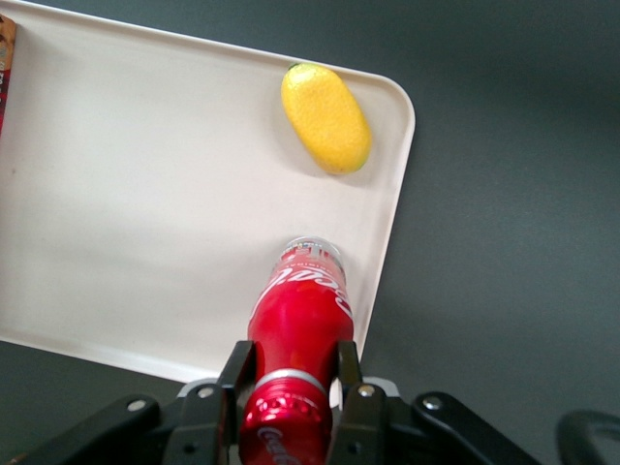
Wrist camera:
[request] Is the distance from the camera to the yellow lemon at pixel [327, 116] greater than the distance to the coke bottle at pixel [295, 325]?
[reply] yes
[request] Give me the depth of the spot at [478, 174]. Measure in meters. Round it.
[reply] 0.30 m
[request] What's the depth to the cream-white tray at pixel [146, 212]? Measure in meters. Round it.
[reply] 0.30 m
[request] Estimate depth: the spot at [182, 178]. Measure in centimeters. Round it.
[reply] 30 cm
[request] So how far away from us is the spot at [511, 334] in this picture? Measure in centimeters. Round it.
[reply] 31 cm
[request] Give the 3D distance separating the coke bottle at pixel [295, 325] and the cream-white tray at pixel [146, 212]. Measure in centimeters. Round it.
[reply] 21 cm
